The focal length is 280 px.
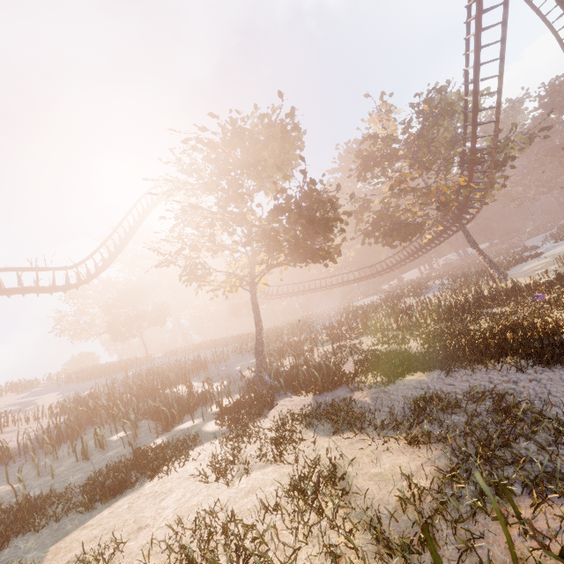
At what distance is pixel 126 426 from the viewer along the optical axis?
13.4m

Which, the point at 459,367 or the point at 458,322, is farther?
the point at 458,322

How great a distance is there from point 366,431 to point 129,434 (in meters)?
10.5

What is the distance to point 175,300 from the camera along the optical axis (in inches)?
2117

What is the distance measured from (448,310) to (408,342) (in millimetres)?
5901

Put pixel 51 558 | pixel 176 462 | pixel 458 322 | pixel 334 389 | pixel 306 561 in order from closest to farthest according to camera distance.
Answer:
1. pixel 306 561
2. pixel 51 558
3. pixel 176 462
4. pixel 334 389
5. pixel 458 322

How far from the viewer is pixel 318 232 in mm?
13070

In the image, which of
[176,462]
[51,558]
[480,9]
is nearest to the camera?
[51,558]

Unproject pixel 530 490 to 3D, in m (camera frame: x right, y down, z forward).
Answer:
(3.47, 2.91, 3.94)

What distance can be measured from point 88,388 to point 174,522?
26428 mm

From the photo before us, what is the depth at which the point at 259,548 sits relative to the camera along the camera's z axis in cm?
461

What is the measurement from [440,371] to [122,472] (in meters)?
10.8

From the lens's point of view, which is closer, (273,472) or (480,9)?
(273,472)

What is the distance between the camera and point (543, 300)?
14539mm

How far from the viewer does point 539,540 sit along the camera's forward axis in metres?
3.36

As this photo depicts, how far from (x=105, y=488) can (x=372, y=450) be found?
280 inches

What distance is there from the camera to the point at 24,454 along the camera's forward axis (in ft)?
39.1

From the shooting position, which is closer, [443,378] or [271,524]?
[271,524]

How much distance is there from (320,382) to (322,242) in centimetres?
902

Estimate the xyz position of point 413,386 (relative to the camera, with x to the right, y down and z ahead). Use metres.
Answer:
(4.25, 3.37, 9.09)

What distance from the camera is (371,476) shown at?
5477mm

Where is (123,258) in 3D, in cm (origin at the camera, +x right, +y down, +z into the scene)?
(-3148, -465, 5612)

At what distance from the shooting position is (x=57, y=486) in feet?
30.2
